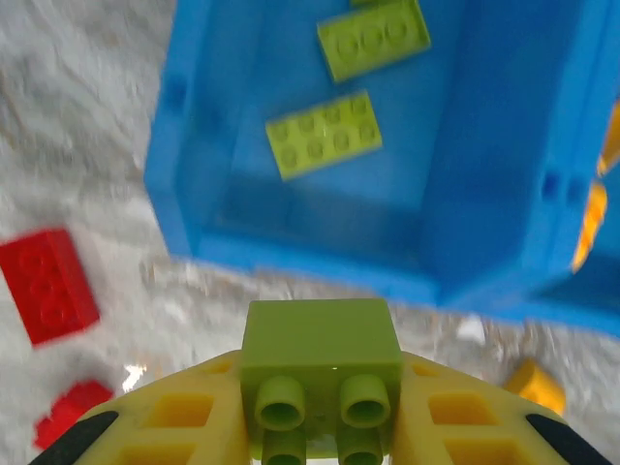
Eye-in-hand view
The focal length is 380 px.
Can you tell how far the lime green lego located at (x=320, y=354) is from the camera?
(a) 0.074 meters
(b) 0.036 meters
(a) 0.074 meters

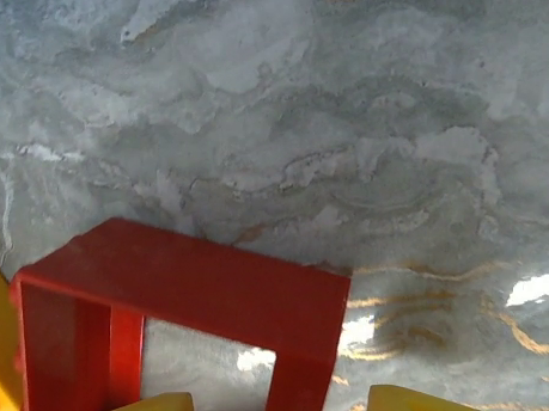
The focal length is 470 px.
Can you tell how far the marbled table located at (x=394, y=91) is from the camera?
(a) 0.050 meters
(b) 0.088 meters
(b) 0.088 meters

